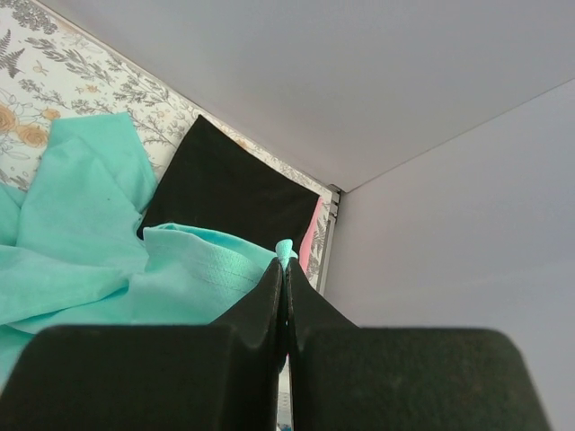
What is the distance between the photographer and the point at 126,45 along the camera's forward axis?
1.750ft

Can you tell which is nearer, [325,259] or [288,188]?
[288,188]

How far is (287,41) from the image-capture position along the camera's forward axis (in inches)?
19.02

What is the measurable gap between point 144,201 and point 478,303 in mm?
443

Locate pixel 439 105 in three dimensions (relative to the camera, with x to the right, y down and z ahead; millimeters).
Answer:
(225, -169, 519)

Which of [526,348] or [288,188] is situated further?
[288,188]

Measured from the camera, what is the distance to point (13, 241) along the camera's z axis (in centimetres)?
35.2

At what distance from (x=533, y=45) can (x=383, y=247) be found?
13.29 inches

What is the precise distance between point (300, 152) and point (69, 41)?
0.394 meters

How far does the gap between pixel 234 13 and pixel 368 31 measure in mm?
178

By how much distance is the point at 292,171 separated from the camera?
670 mm

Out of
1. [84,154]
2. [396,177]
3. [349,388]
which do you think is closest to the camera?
[349,388]

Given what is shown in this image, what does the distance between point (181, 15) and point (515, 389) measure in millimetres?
563

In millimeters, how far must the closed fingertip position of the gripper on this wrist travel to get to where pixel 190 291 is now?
65

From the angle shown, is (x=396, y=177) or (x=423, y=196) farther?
(x=396, y=177)

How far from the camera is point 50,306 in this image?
28.6 centimetres

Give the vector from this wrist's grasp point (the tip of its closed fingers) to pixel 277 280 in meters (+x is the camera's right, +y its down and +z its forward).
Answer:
(-0.002, 0.001, -0.035)

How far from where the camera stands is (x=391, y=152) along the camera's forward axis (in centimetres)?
62.0

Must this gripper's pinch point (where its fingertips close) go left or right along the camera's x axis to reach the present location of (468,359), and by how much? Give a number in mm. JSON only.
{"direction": "right", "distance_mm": 18}

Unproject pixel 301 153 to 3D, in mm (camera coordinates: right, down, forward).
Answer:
(26, -125, 668)

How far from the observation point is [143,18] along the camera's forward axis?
49.5 centimetres

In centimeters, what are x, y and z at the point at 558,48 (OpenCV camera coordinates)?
(32.5, -20.6, 41.9)

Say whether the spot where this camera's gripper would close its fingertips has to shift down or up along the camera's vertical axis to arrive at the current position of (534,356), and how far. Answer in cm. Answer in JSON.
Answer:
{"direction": "down", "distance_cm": 11.9}

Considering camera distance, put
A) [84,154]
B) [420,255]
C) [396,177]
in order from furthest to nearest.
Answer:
[396,177] > [420,255] > [84,154]

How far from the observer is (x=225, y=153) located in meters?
0.544

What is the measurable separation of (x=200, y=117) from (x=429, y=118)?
1.153ft

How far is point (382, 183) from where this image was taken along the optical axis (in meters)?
0.664
